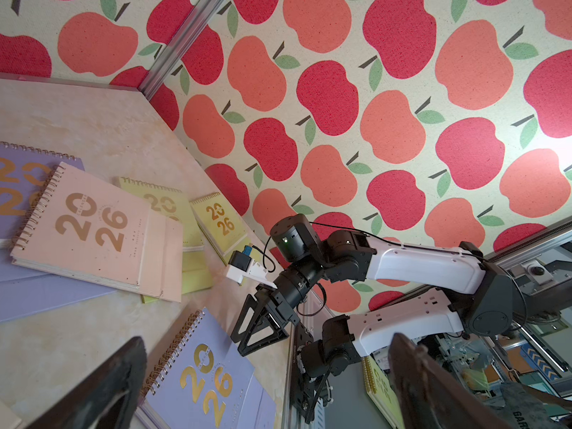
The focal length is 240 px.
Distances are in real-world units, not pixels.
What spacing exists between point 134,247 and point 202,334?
6.46 inches

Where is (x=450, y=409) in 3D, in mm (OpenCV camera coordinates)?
(44, 49, 70)

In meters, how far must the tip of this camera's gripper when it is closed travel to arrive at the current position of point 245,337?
0.313

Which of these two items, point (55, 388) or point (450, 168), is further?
point (450, 168)

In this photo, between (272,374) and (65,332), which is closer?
(65,332)

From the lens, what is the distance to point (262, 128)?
70.4 centimetres

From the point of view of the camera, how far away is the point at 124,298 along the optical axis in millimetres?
320

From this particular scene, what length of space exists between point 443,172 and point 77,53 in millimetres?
908

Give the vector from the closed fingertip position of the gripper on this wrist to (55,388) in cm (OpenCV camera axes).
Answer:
(-21.8, 11.1, 12.1)

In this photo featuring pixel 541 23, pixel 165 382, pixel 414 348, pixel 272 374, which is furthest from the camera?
pixel 541 23

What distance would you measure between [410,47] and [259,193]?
0.528 metres

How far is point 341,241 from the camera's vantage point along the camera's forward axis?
406mm

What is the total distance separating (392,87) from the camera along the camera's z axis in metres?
0.637

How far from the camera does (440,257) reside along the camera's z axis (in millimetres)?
413

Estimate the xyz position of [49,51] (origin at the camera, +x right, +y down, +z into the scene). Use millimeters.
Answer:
(-430, -279, 390)

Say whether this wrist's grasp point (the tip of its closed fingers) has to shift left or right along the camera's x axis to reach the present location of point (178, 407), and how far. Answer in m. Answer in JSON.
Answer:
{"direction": "left", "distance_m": 0.125}

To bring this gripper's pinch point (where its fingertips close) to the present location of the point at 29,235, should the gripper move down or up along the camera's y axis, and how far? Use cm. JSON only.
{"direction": "up", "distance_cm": 2.6}

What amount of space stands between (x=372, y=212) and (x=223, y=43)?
0.624m

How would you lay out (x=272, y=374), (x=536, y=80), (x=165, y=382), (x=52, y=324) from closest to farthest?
(x=52, y=324) → (x=165, y=382) → (x=272, y=374) → (x=536, y=80)

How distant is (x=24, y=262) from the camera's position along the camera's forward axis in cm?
23.1

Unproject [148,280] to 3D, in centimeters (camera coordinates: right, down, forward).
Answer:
(-20.9, 9.3, 34.6)

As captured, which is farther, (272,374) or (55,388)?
(272,374)

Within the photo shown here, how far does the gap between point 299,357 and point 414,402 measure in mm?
536

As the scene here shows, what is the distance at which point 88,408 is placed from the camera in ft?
0.201

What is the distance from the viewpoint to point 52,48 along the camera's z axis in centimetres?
39.0

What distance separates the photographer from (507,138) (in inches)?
25.88

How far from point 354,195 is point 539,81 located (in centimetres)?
46.5
